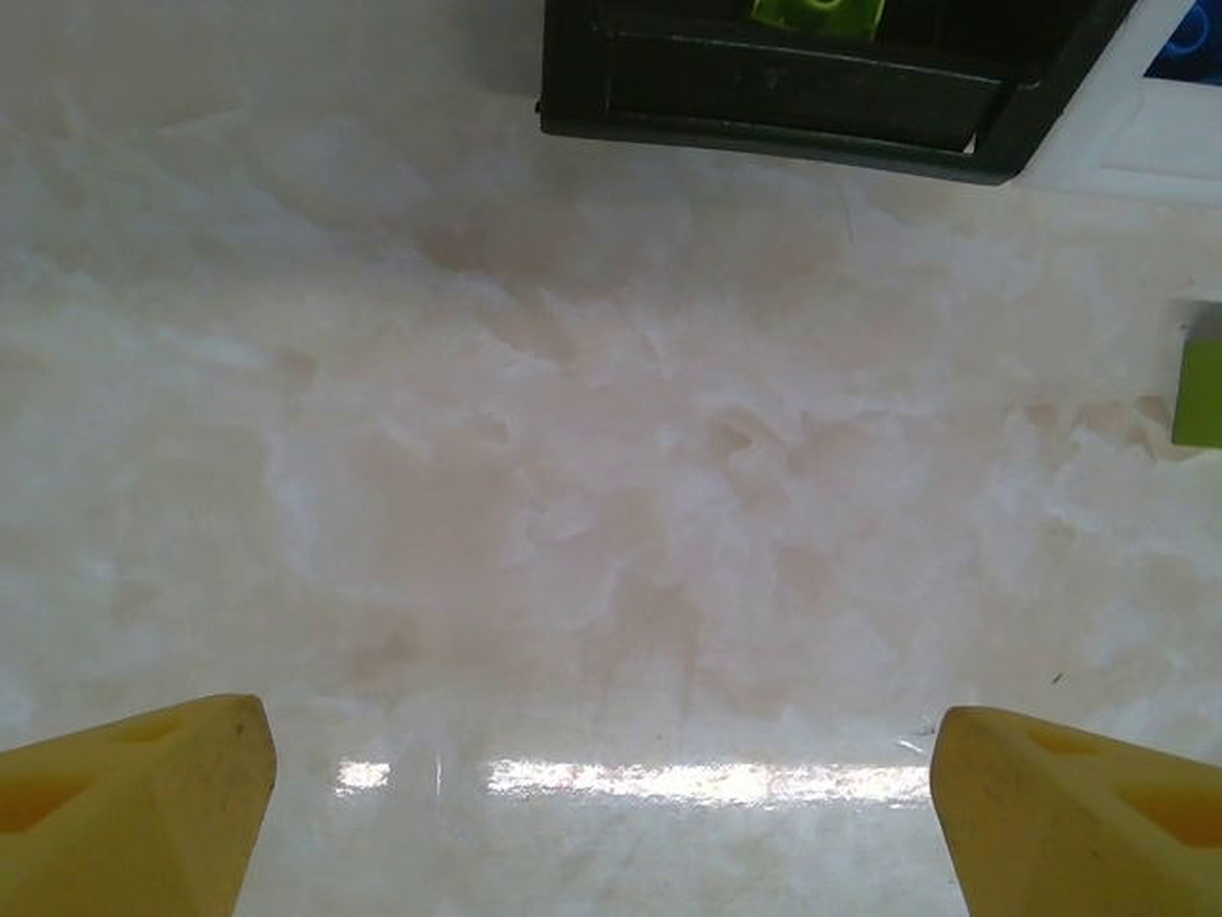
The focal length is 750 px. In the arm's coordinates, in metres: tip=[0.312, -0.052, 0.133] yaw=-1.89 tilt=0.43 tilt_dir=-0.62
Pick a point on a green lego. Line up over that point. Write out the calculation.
Green lego: at (1200, 381)
Where the gripper would land: (547, 564)
Gap right in the picture ≈ 0.193 m
Gap up in the picture ≈ 0.053 m
Picture right, in the arm's axes = (cos(yaw), sin(yaw)) = (cos(-1.89), sin(-1.89)) = (-0.314, -0.949)
Picture up, in the arm's axes = (-sin(yaw), cos(yaw)) = (0.949, -0.314)
Move = gap right × picture right + gap up × picture up = 0.193 × (-0.314, -0.949) + 0.053 × (0.949, -0.314) = (-0.010, -0.200) m
Goal = tip + move = (0.312, -0.052) + (-0.010, -0.200) = (0.302, -0.252) m
Length of the move = √((-0.010)² + (-0.200)²) = 0.200 m
Already lined up (within 0.02 m)? 0.200 ≥ 0.02, so no
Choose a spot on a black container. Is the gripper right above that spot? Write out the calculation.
Black container: at (764, 86)
Where the gripper would land: (547, 564)
Gap right in the picture ≈ 0.047 m
Gap up in the picture ≈ 0.117 m
Picture right, in the arm's axes = (cos(yaw), sin(yaw)) = (cos(-1.89), sin(-1.89)) = (-0.314, -0.949)
Picture up, in the arm's axes = (-sin(yaw), cos(yaw)) = (0.949, -0.314)
Move = gap right × picture right + gap up × picture up = 0.047 × (-0.314, -0.949) + 0.117 × (0.949, -0.314) = (0.096, -0.081) m
Goal = tip + move = (0.312, -0.052) + (0.096, -0.081) = (0.408, -0.133) m
Length of the move = √(0.096² + (-0.081)²) = 0.126 m
Lined up (within 0.02 m)? 0.126 ≥ 0.02, so no
